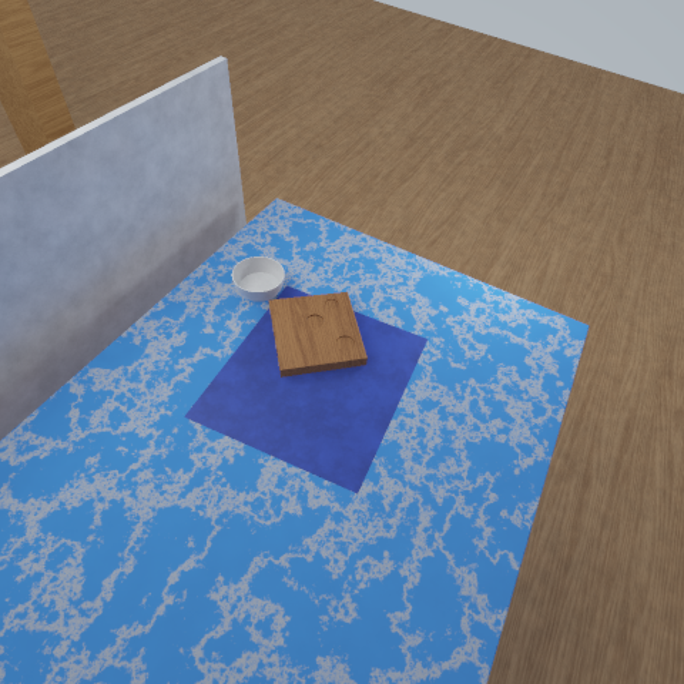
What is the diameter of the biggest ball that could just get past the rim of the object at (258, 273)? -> 12.3 cm
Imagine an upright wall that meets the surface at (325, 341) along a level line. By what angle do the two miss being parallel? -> 90 degrees
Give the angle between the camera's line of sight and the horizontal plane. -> 51 degrees
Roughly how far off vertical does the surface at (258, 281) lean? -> 90 degrees
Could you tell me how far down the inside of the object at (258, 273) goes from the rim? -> 4.3 cm
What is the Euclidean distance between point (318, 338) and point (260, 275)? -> 27.2 cm
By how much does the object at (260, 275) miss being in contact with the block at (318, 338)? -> 1.5 cm
